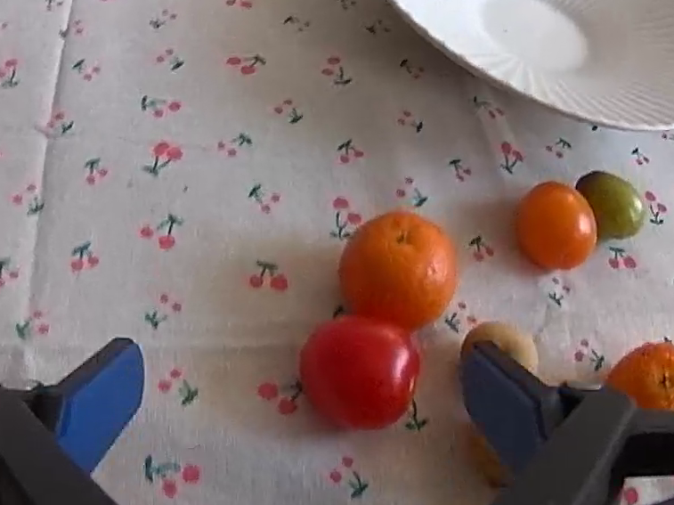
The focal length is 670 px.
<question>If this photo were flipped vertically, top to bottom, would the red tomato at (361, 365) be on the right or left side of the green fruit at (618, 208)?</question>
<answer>left</answer>
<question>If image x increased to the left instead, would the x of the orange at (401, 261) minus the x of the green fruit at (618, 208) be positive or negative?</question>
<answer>positive</answer>
